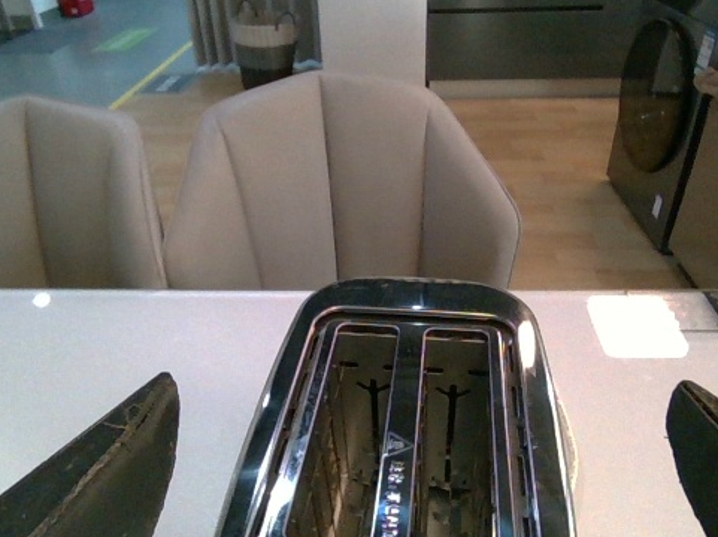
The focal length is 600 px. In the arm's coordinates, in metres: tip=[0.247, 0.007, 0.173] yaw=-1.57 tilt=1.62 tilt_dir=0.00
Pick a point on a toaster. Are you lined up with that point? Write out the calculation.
Toaster: pixel (397, 458)
Where the gripper would land if it went straight down: below the image
Gap right in the image ≈ -0.001 m
Gap up in the image ≈ 0.120 m
Image right, in the arm's axes = (cos(yaw), sin(yaw)) = (cos(-1.57), sin(-1.57)) = (0.001, -1.000)
Image up, in the arm's axes = (-sin(yaw), cos(yaw)) = (1.000, 0.001)
Move = gap right × image right + gap up × image up = -0.001 × (0.001, -1.000) + 0.120 × (1.000, 0.001) = (0.120, 0.001) m
New position = tip + move = (0.247, 0.007) + (0.120, 0.001) = (0.367, 0.008) m
Distance to move = √(0.120² + 0.001²) = 0.120 m
Lined up (within 0.02 m)? 0.120 ≥ 0.02, so no
